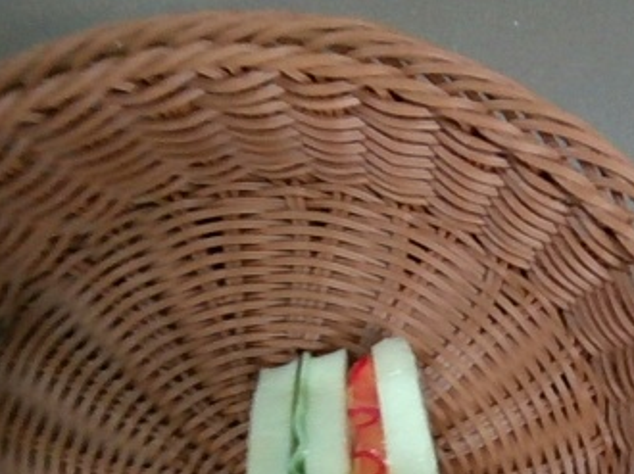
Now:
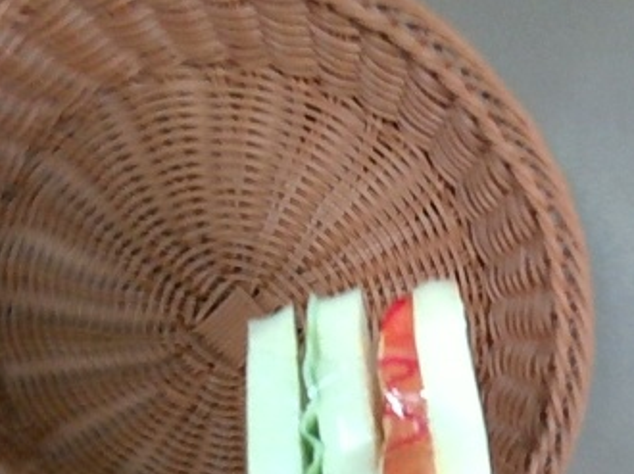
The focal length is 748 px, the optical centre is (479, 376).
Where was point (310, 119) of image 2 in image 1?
[412, 260]
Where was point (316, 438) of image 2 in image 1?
moved
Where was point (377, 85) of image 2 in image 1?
[515, 227]
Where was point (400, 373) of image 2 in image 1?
moved
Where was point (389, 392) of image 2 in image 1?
moved
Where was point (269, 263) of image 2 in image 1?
hidden
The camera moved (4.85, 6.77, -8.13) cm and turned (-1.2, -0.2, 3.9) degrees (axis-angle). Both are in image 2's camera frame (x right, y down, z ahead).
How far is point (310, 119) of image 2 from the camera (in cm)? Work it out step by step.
Same point in image 1: (412, 260)
Lens distortion: small
Without the rotation = (412, 260) rotated by (1.2, 0.2, -3.9) degrees = (406, 249)
Parallax in y = 249 - 119 = 130 px
Pixels from centre = 249 - 376 = -127 px
Depth = (focal length * move down - pixels from centre * move ahead) / parallax = (748 * 6.77 - (-127) * (-8.13)) / 130 = (5063.96 - 1032.51) / 130 = 4031.45 / 130 = 31.0 cm
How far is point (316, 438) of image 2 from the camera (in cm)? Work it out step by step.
Same point in image 1: it moved, so can't triangulate
Depth ~ 13.1 cm
